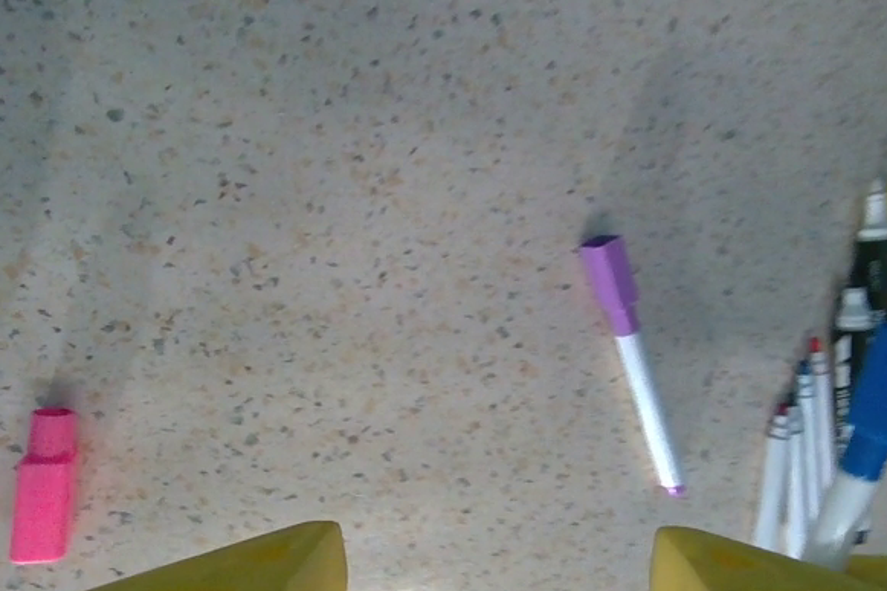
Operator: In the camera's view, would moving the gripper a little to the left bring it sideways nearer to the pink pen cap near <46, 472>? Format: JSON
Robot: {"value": "yes"}
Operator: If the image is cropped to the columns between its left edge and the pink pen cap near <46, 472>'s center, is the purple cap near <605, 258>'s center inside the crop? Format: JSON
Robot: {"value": "no"}
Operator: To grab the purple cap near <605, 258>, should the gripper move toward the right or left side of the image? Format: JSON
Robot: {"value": "right"}
